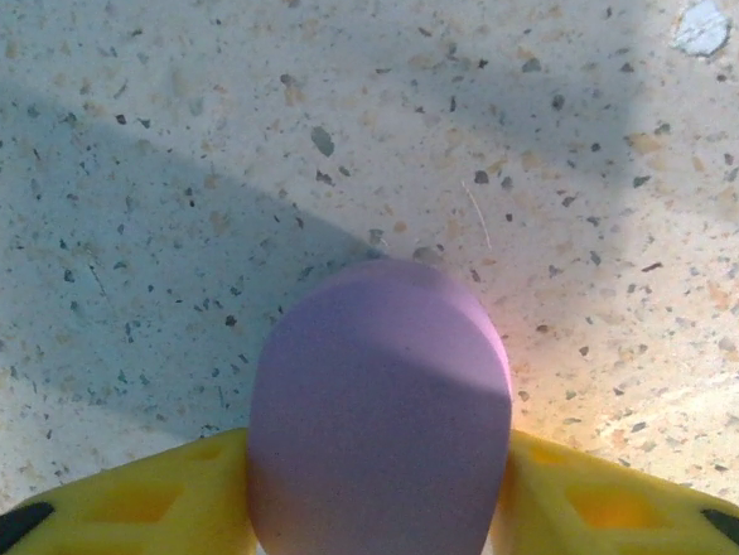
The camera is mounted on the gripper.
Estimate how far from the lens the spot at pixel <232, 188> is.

9.6 centimeters.

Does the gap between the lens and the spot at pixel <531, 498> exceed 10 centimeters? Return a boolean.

false

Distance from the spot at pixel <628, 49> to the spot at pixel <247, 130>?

Straight line: 6.7 centimeters.

